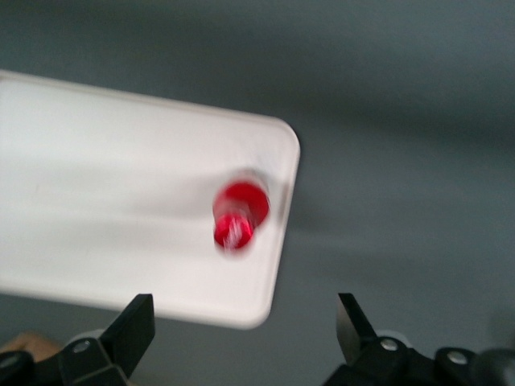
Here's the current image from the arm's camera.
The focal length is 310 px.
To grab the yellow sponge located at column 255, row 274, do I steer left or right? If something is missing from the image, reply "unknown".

unknown

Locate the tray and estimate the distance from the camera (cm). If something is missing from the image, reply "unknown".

column 121, row 226, 39.2 centimetres

